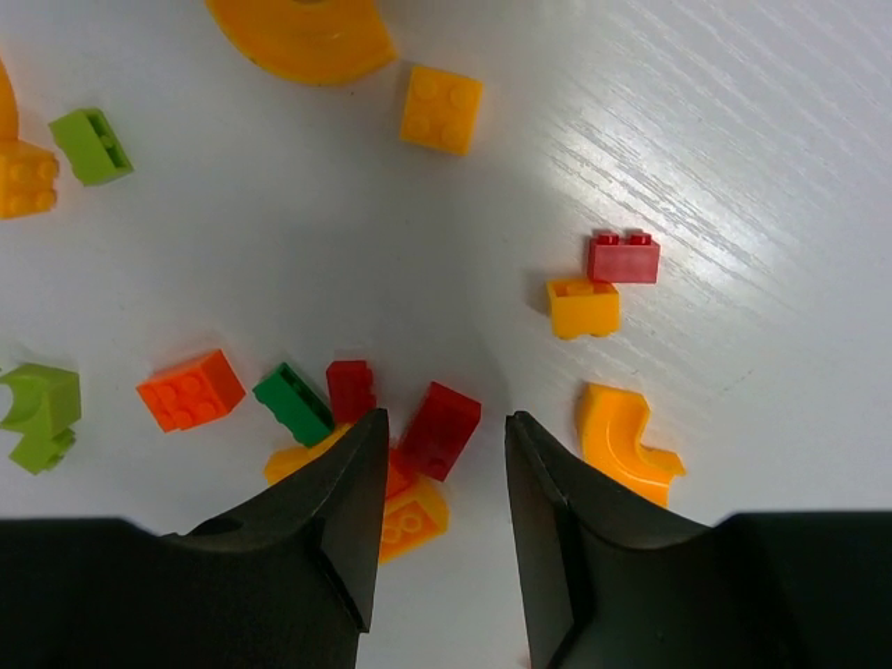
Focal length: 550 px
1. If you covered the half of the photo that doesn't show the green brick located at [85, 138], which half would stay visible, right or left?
Left
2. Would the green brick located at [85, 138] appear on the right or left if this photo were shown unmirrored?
Left
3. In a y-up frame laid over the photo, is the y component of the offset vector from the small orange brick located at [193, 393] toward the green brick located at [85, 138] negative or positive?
Positive
